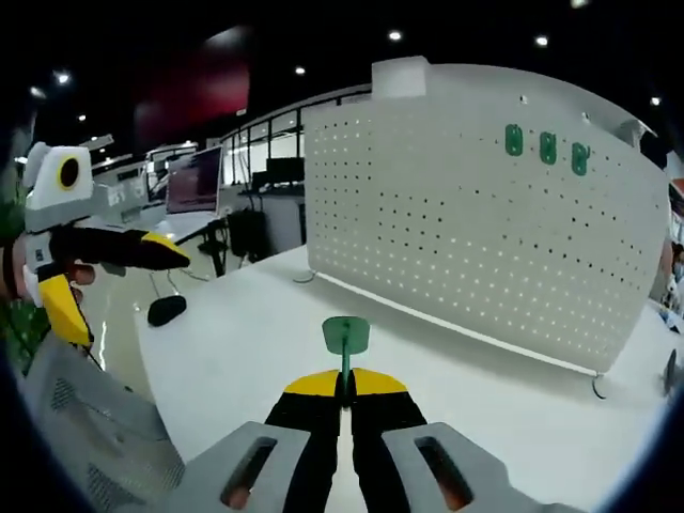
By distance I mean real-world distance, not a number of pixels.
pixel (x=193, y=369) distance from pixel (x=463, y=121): 52.4 cm.
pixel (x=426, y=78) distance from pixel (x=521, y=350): 287.1 cm.
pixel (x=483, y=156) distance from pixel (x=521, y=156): 5.6 cm.
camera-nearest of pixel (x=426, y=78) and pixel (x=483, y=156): Pixel (x=483, y=156).
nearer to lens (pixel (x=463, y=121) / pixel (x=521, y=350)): Pixel (x=463, y=121).
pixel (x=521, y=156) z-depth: 20.5 cm.
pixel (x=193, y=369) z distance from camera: 25.1 cm.
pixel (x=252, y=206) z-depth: 256.6 cm.
